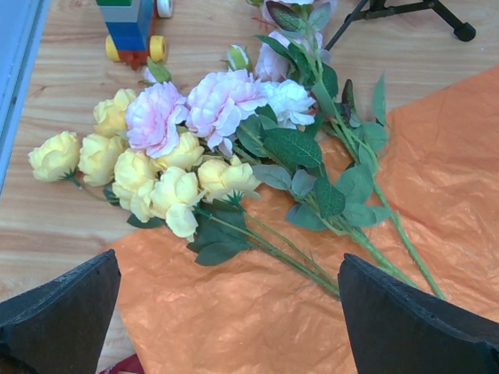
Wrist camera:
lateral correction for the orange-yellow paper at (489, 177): right
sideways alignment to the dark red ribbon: 9 cm left
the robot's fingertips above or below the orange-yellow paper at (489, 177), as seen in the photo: below
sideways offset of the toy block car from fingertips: 10 cm left
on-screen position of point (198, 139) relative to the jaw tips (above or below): above
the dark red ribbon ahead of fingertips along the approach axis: 3 cm
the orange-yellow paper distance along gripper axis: 18 cm
